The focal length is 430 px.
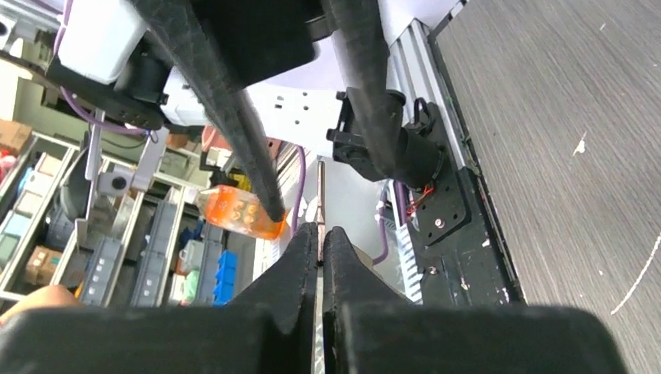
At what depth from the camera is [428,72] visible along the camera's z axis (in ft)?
2.059

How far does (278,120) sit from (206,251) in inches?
144.47

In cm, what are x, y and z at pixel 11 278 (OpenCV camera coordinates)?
(-237.2, 68.1, 318.5)

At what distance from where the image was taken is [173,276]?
3865 millimetres

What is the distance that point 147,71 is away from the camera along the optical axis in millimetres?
456

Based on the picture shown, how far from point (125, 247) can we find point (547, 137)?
3.926 metres

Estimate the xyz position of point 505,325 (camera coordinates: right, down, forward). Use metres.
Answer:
(0.014, 0.011, 0.034)

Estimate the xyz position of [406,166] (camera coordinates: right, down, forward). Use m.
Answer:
(0.089, -0.024, 0.506)

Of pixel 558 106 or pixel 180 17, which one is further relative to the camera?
pixel 558 106

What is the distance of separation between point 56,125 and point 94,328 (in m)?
4.647

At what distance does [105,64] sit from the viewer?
1.328 feet

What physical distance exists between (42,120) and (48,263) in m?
1.349

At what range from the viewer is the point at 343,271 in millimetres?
98

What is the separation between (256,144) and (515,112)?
1.255 feet

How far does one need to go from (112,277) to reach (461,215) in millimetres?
3735

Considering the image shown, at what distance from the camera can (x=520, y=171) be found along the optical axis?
42.7cm

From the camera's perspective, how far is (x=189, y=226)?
421.0 cm

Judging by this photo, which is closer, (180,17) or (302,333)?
(302,333)

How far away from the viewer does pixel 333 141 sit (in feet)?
1.493

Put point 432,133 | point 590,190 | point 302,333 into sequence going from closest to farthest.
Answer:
point 302,333, point 590,190, point 432,133

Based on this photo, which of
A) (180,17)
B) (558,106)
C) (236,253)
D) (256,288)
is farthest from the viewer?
(236,253)

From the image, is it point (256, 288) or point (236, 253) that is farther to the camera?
point (236, 253)

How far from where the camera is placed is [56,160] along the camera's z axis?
3.828 m
